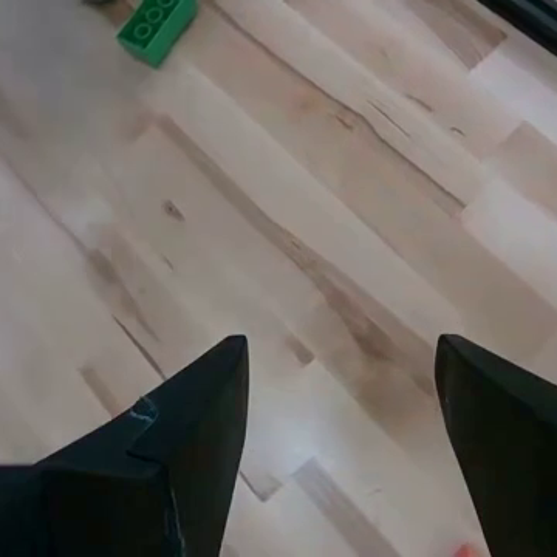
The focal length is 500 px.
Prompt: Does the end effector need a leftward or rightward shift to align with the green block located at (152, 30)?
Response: left

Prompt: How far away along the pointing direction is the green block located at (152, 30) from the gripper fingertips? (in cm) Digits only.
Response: 34.3

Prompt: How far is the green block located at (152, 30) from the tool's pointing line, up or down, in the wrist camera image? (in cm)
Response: up by 9.8

